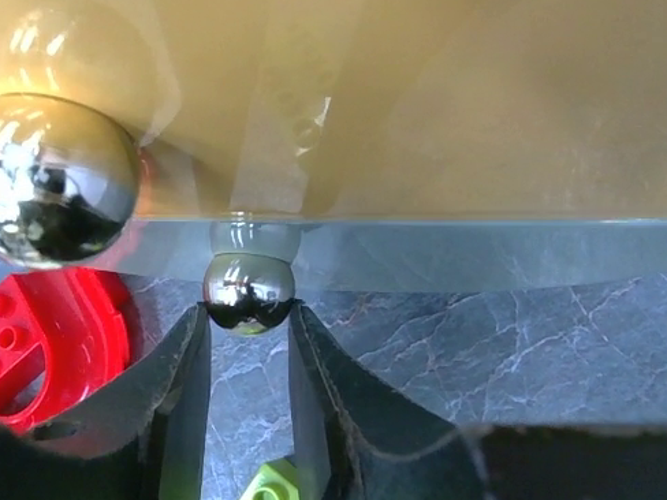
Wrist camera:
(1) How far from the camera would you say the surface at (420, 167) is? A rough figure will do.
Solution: Approx. 0.09 m
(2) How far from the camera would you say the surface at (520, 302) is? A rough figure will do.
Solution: Approx. 0.19 m
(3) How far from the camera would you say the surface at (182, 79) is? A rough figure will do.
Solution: Approx. 0.07 m
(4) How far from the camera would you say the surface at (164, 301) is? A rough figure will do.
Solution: Approx. 0.21 m
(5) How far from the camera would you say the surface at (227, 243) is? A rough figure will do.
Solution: Approx. 0.13 m
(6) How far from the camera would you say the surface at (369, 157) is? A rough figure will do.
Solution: Approx. 0.09 m
